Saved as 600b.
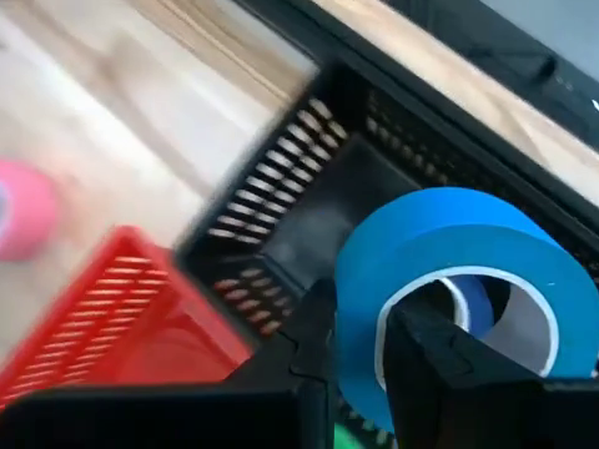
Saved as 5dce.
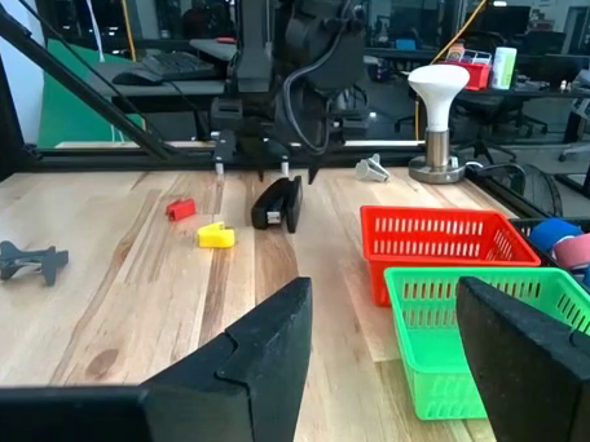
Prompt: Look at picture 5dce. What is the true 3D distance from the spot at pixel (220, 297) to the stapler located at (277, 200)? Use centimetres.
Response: 17.9

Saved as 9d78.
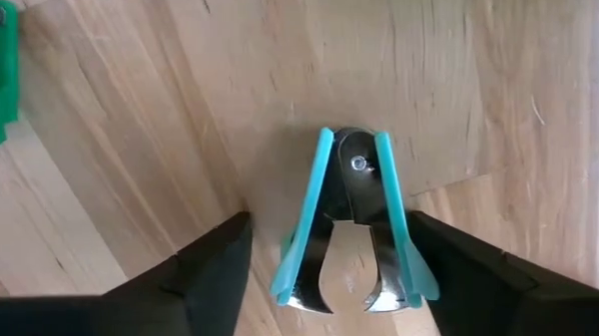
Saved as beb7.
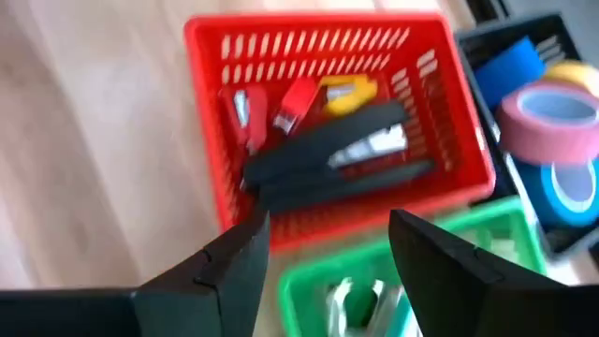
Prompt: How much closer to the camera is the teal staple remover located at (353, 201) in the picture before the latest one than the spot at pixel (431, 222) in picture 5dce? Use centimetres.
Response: 34.9

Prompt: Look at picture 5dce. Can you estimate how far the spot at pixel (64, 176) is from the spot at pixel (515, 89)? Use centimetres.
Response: 201.8

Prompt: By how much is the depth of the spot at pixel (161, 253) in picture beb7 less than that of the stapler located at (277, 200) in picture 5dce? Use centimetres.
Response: 37.1

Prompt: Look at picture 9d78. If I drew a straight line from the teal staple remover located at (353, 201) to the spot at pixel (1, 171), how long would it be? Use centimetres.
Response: 11.1

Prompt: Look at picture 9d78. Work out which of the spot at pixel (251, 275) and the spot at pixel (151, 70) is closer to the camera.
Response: spot at pixel (151, 70)

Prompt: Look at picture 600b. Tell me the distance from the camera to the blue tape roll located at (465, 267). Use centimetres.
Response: 7.8

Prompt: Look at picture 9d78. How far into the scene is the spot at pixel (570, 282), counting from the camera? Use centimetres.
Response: 6.2

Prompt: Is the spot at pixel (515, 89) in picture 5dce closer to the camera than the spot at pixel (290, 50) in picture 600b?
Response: no

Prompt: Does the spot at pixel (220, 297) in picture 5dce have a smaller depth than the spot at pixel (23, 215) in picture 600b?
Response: no

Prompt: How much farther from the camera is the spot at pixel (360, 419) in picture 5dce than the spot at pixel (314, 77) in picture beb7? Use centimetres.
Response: 6.6

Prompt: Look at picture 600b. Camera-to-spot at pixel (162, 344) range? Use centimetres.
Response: 22.8

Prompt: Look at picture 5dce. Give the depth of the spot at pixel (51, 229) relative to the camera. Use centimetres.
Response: 53.3

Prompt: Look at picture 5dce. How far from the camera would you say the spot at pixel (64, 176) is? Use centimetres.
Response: 70.7

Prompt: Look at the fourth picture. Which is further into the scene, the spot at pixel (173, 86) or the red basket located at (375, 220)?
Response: spot at pixel (173, 86)

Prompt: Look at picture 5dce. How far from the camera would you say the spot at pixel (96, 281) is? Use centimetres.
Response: 43.1

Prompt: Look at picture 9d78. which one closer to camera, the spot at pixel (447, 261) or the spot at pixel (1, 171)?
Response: spot at pixel (447, 261)

